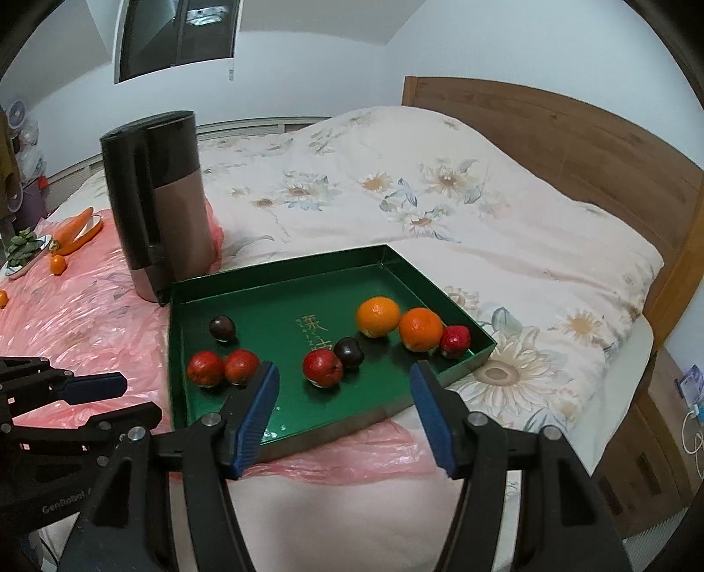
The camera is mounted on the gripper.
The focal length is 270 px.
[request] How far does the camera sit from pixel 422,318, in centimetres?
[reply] It's 25.3 centimetres away.
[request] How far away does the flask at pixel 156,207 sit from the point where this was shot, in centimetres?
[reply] Around 23.8 centimetres.
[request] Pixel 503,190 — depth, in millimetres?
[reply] Around 547 millimetres.
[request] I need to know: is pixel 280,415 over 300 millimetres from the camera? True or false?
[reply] false
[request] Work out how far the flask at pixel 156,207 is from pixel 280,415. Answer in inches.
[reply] The distance is about 10.0 inches.
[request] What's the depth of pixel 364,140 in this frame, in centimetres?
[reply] Somewhere near 76.3 centimetres.
